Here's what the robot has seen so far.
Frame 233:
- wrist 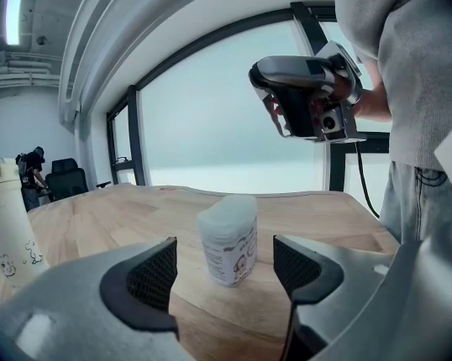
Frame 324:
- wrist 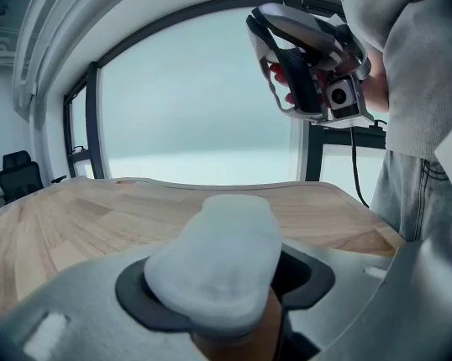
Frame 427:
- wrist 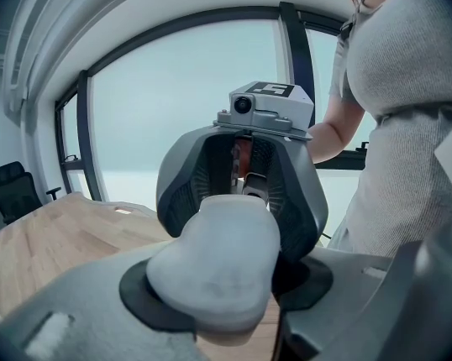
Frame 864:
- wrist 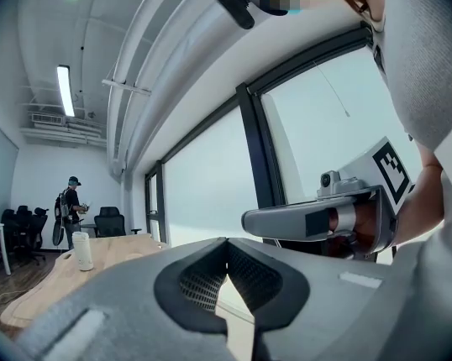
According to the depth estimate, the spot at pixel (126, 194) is 273.9 cm from the camera.
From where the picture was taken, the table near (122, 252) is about 67.7 cm away.
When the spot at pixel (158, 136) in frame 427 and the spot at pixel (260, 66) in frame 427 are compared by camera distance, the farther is the spot at pixel (158, 136) in frame 427.
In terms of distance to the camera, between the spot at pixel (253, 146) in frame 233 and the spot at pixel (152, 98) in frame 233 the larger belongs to the spot at pixel (152, 98) in frame 233.
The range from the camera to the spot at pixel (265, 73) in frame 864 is 65.2 cm.
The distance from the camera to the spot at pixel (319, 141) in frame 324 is 50.9 cm.
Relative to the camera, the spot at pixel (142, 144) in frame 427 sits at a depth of 75.2 cm.
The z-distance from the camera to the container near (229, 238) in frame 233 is 9.5 cm.
